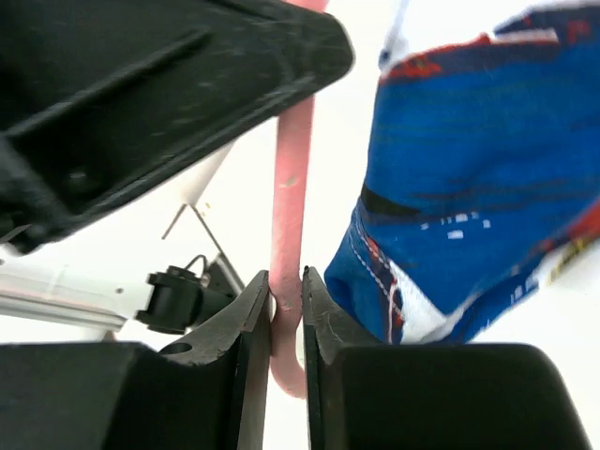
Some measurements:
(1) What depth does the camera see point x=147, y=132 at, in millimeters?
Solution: I'd say 90 mm.
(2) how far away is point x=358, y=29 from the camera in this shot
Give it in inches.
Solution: That's 23.8 in.
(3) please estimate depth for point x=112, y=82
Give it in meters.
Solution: It's roughly 0.085 m from the lens.
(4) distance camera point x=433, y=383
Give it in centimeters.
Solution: I'd estimate 3.1 cm.
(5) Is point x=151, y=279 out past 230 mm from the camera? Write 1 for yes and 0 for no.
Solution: 1
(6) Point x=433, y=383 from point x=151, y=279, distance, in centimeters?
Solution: It's about 48.2 cm.
